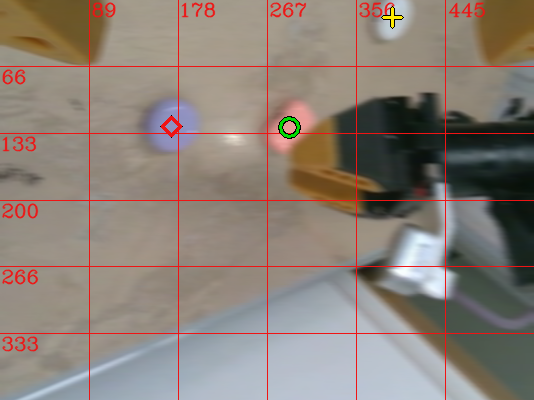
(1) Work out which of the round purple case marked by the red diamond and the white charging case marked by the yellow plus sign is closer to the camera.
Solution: The round purple case
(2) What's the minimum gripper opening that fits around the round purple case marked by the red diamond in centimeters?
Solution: 4.8 cm
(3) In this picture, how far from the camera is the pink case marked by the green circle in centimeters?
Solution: 47.2 cm
